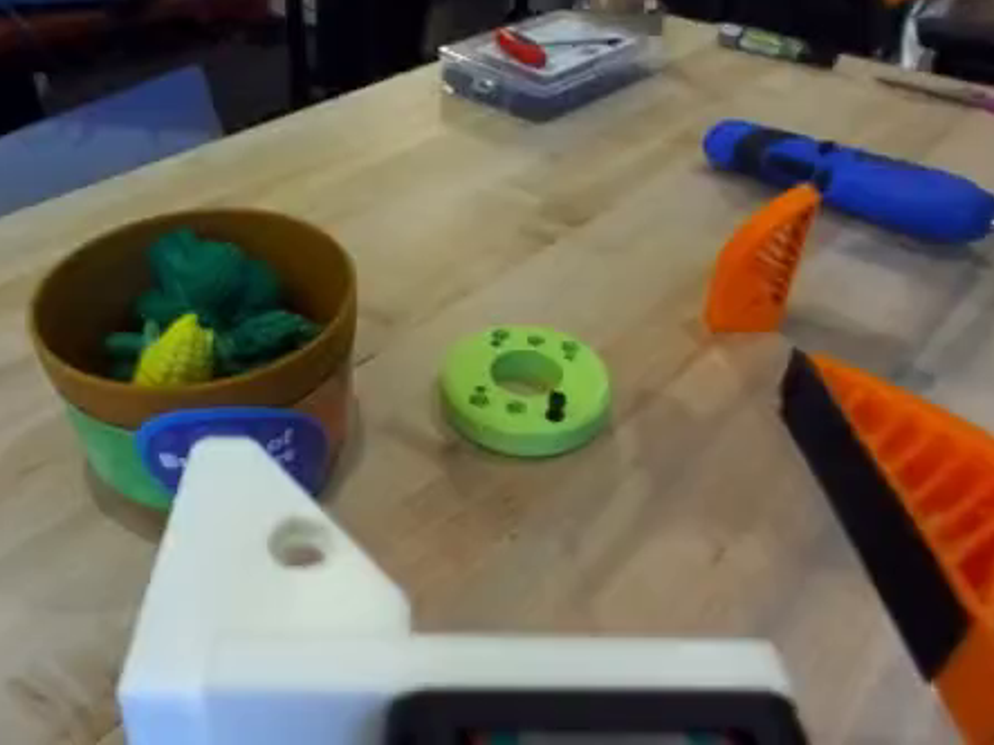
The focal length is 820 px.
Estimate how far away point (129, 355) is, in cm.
35.6
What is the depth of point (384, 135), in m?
0.720
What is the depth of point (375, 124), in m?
0.738
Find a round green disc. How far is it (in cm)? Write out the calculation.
Pixel: (523, 375)
Edges: (440, 391), (609, 391)
Apparent size = 609 - 440 = 169 px
Real size: about 8.5 cm
Distance from the camera = focal length * real size / apparent size = 820 * 8.5 / 169 = 41.2 cm
